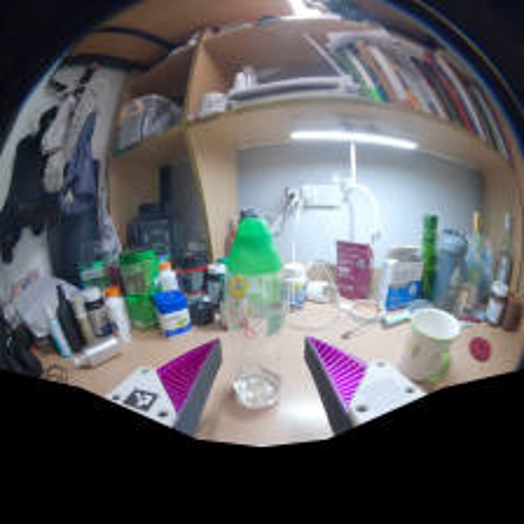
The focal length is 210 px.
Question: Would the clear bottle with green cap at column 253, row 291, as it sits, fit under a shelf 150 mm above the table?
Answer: Nope.

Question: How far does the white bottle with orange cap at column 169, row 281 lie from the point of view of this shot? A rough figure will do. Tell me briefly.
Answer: The depth is 449 mm.

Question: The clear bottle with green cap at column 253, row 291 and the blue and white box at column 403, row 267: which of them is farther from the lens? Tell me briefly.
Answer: Looks like the blue and white box.

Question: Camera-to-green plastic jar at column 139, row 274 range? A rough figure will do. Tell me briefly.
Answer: Roughly 352 mm.

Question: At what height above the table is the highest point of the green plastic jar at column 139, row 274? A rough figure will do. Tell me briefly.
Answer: Its top is 172 mm up.

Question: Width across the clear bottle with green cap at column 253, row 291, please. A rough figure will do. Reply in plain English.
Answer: The clear bottle with green cap at column 253, row 291: about 55 mm.

